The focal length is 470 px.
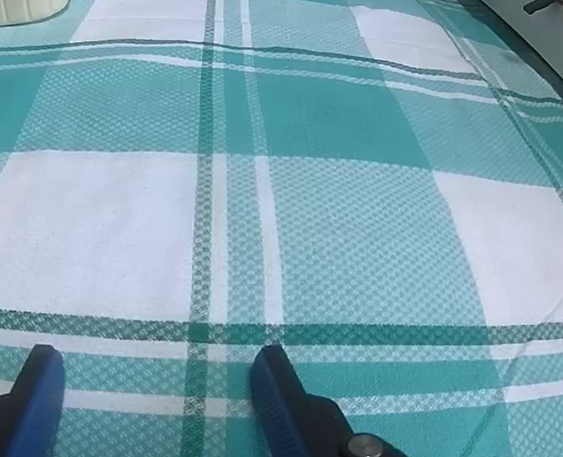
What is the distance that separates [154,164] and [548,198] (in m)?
0.188

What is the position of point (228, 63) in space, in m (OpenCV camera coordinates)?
(-0.025, -0.086, 0.236)

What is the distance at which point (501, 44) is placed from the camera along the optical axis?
1.147 ft

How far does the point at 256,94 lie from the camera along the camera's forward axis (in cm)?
21.9

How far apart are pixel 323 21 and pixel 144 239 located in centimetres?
21.6

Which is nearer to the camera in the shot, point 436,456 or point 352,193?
point 436,456

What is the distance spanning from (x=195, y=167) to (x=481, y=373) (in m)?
0.127

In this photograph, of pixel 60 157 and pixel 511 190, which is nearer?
pixel 60 157

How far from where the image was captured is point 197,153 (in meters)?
0.183

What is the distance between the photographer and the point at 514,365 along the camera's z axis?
0.468ft

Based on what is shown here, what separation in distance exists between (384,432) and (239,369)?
45 millimetres

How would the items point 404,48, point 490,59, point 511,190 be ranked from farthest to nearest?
1. point 490,59
2. point 404,48
3. point 511,190

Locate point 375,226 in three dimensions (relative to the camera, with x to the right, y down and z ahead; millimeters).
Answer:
(35, -1, 173)

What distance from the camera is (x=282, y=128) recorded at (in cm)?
20.3

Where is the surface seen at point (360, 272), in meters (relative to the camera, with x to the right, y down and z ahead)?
(0.027, 0.014, 0.157)

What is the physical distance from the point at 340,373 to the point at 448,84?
20.2 cm

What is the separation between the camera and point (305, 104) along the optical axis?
22.0cm

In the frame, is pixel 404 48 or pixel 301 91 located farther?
pixel 404 48

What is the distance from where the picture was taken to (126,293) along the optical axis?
0.135m

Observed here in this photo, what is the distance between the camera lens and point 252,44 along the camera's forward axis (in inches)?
9.99

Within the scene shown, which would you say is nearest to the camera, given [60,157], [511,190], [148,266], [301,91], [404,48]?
[148,266]

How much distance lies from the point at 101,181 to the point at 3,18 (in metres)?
0.171

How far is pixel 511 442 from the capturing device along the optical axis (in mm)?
124
